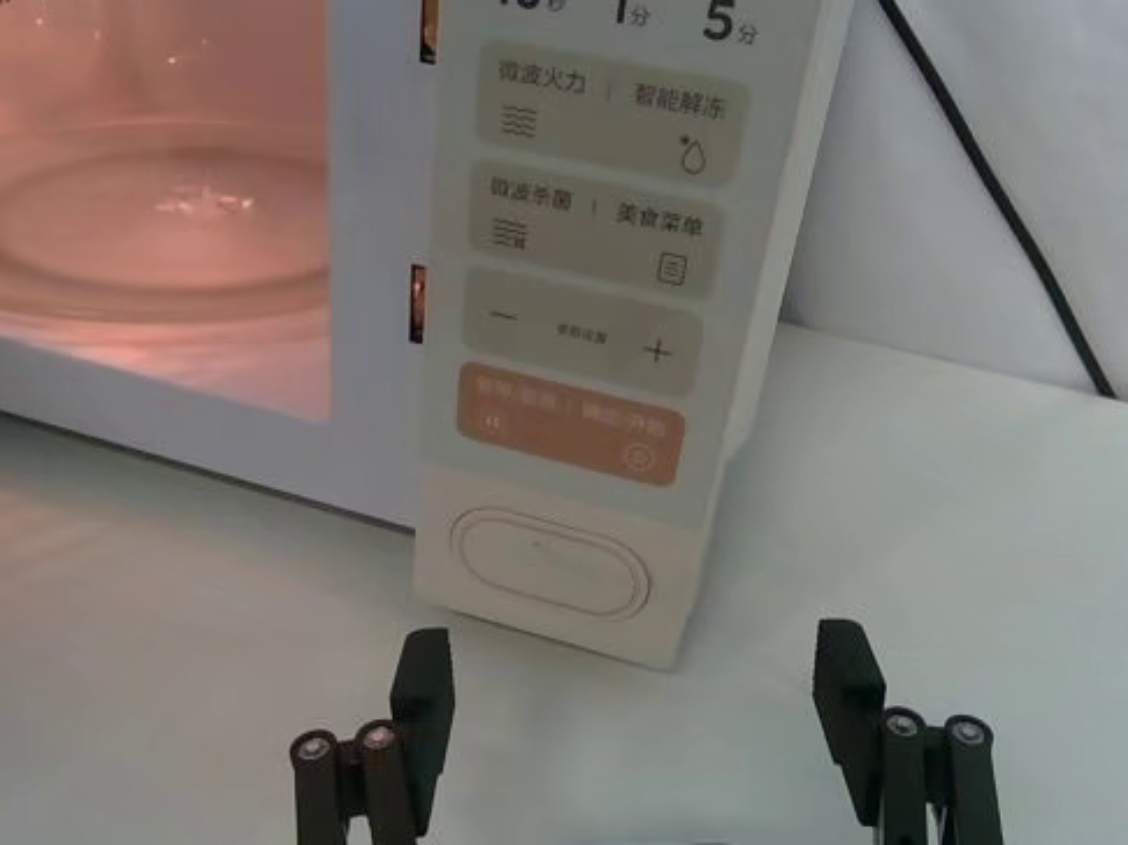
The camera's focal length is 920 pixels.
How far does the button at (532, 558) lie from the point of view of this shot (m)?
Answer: ~0.256 meters.
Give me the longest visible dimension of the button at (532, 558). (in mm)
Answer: ~56 millimeters.
